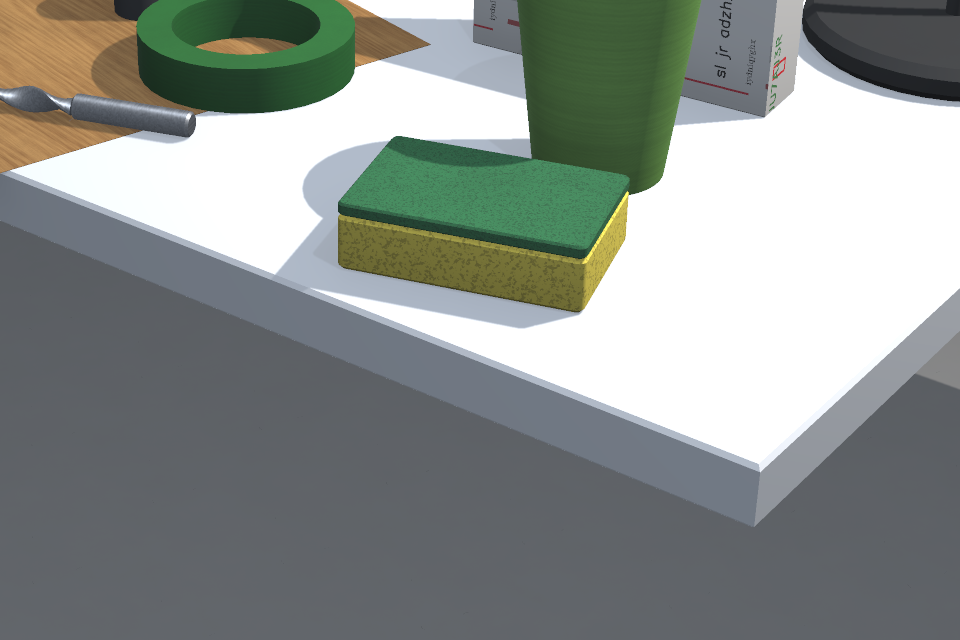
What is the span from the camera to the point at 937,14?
3.999 ft

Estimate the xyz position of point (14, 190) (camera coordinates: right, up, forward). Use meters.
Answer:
(-0.219, 0.061, 1.071)

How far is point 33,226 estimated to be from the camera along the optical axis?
1073 mm

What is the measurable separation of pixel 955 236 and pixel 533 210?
0.667 feet

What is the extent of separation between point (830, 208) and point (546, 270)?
0.169m

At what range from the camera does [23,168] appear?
1.072m

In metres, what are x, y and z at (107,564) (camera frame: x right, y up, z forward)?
(-0.338, -0.222, 2.066)

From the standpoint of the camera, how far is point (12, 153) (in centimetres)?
108.5

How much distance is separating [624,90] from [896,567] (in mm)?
1162

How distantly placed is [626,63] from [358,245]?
148 mm

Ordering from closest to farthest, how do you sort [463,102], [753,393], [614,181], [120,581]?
[753,393]
[614,181]
[463,102]
[120,581]

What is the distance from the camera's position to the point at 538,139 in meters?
1.065

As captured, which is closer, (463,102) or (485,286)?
(485,286)

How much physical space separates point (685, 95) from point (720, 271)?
180 mm

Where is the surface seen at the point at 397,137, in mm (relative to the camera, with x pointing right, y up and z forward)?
(-38, 83, 1038)

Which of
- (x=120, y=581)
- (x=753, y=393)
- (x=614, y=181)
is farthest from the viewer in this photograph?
(x=120, y=581)

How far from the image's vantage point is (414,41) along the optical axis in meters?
1.212

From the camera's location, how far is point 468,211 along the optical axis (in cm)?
97.8

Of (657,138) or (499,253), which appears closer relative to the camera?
(499,253)

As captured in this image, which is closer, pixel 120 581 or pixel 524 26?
pixel 524 26

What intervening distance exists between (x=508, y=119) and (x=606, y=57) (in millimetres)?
124

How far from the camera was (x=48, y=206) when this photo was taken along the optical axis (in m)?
1.061

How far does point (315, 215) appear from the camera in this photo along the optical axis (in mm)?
1040
